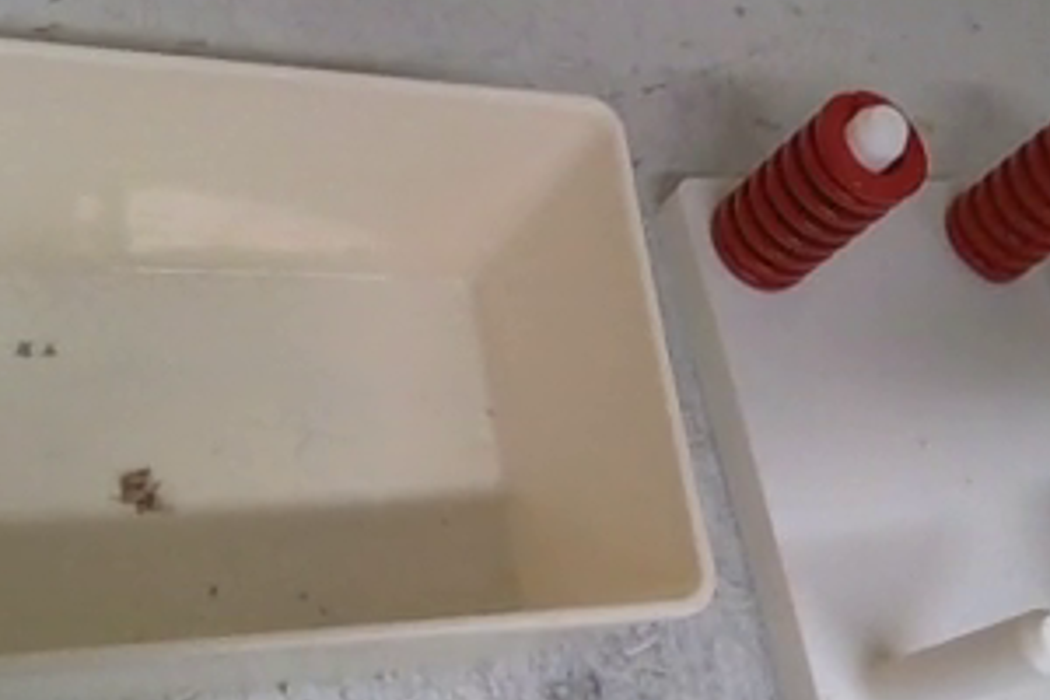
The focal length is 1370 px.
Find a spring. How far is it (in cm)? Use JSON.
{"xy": [855, 162], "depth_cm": 31.7}
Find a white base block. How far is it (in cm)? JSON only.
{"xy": [901, 414], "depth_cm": 36.3}
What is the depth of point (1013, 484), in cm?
37.0
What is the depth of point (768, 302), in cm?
35.8
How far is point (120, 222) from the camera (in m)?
0.28
